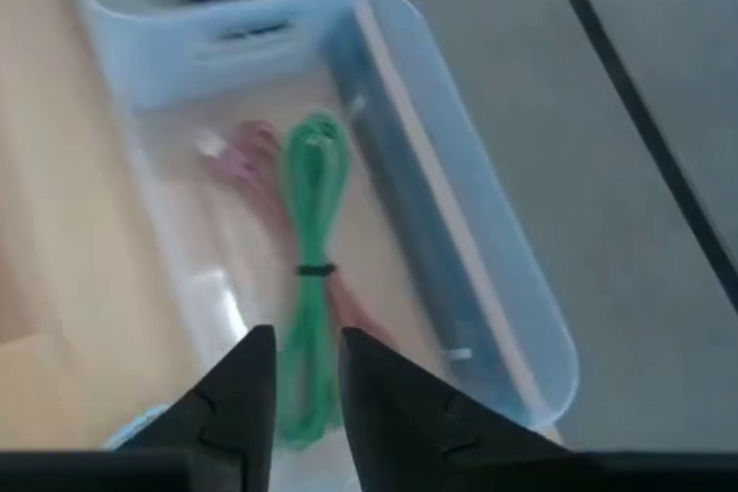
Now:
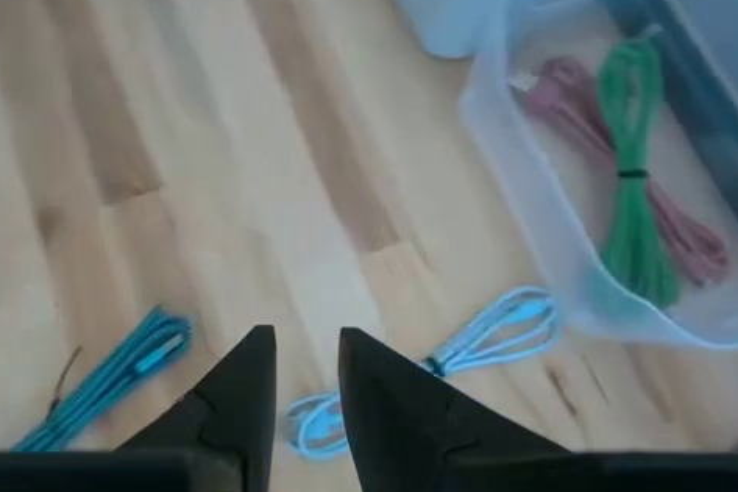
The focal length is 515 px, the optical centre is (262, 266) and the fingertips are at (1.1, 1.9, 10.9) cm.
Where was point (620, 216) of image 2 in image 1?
[297, 317]
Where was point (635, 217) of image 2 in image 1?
[311, 322]
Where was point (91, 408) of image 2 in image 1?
out of view
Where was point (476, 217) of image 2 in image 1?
[135, 306]
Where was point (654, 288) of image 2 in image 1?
[313, 425]
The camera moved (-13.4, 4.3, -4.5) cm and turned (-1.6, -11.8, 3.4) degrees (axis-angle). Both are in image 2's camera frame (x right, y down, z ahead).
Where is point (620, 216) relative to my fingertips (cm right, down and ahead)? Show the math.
Match in image 1: (297, 317)
Lens distortion: small
Corrected for the turn = (297, 317) rotated by (1.6, 11.8, -3.4) degrees = (409, 299)
Parallax in x = 409 - 620 = -211 px
Pixels from centre = 409 - 262 = 147 px
Depth = (focal length · move right - pixels from centre · move ahead) / parallax = (515 · (-13.4) - 147 · (-4.5)) / (-211) = (-6901 - (-661.5)) / (-211) = -6239.5 / (-211) = 29.6 cm
Right of the camera = (x - centre x) · depth / focal length = (620 - 262) · 29.6 / 515 = 20.6 cm
Down from the camera = (y - centre y) · depth / focal length = (216 - 266) · 29.6 / 515 = -2.9 cm
Offset = (right, down, depth) - fingertips = (20.6, -2.9, 29.6) - (1.1, 1.9, 10.9) = (19.5, -4.8, 18.7) cm
Between the fingers? no
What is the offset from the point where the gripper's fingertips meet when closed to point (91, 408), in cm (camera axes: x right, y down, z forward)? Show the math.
Match in image 1: out of view, so can't triangulate
Estimated depth ≈ 27.6 cm
Right of the camera = (x - centre x) · depth / focal length = (91 - 262) · 27.6 / 515 = -9.2 cm
Down from the camera = (y - centre y) · depth / focal length = (408 - 266) · 27.6 / 515 = 7.6 cm
Offset = (right, down, depth) - fingertips = (-9.2, 7.6, 27.6) - (1.1, 1.9, 10.9) = (-10.3, 5.7, 16.7) cm
Between the fingers? no
